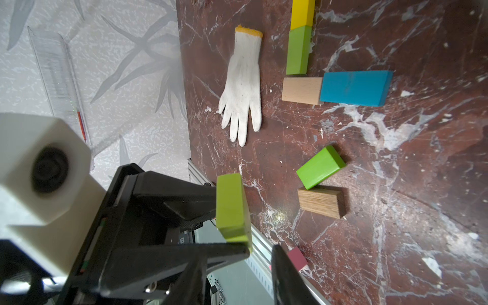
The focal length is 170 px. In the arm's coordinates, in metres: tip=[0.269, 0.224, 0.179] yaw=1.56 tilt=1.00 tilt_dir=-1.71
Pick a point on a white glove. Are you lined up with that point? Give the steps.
White glove: at (243, 87)
Spot straight below the gripper: (376, 172)
Error right in the image ≈ -0.237 m
Error up in the image ≈ 0.077 m
Image right, in the arm's axes = (cos(yaw), sin(yaw)) = (cos(1.56), sin(1.56)) = (0.011, 1.000)
Image up, in the arm's axes = (-sin(yaw), cos(yaw)) = (-1.000, 0.011)
Move = error right × image right + error up × image up = -0.237 × (0.011, 1.000) + 0.077 × (-1.000, 0.011) = (-0.080, -0.236) m
New position = tip + move = (0.269, 0.224) + (-0.080, -0.236) = (0.189, -0.012) m
Length of the move = √((-0.080)² + (-0.236)²) = 0.249 m
Lined up (within 0.02 m)? 0.249 ≥ 0.02, so no
